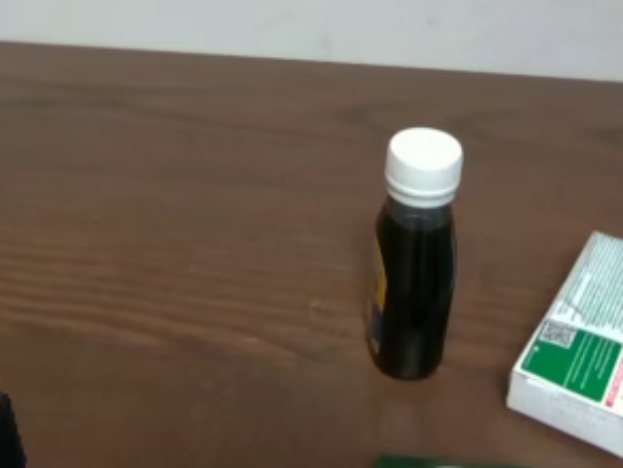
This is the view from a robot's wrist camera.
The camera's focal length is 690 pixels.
> Which half of the photo could you skip when looking for the white cap near x=422, y=152, right or left?
left
> Which thirds line would the white cap near x=422, y=152 have to cross the centre of the frame to reach: right or left?
left
